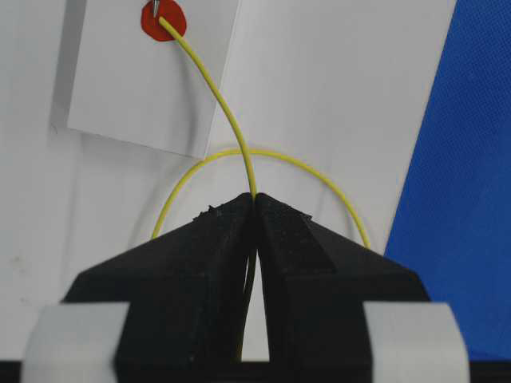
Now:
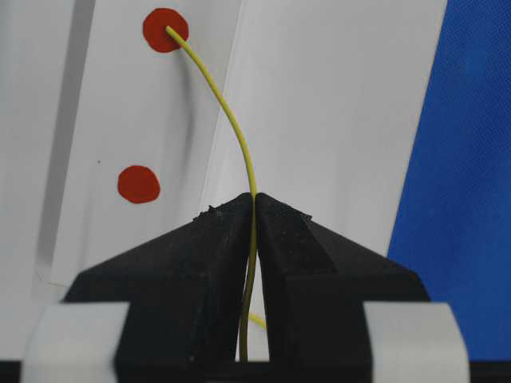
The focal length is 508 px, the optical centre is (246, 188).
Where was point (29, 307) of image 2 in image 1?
[44, 161]
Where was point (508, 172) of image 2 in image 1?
out of view
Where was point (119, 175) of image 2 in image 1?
[143, 9]
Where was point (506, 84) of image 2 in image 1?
out of view
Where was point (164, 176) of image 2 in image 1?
[191, 12]
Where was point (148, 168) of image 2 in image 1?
[174, 2]
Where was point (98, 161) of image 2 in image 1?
out of view
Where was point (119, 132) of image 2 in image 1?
out of view
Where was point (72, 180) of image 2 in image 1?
[92, 13]
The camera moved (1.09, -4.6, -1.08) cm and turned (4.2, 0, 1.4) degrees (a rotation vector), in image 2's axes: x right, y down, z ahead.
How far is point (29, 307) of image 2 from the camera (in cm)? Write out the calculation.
Same point in image 1: (44, 161)
Lens distortion: small
Corrected for the turn = (44, 161) rotated by (-4.2, 0, -1.4) degrees = (44, 203)
Parallax in y = 203 - 307 = -104 px
Pixels from centre = 203 - 188 = 15 px
Depth = (focal length * move down - pixels from centre * move ahead) / parallax = (508 * (-4.6) - 15 * (-1.08)) / (-104) = (-2336.8 - (-16.2)) / (-104) = -2320.6 / (-104) = 22.3 cm
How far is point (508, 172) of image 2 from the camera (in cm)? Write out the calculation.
Same point in image 1: out of view, so can't triangulate
Estimated depth ≈ 23.6 cm
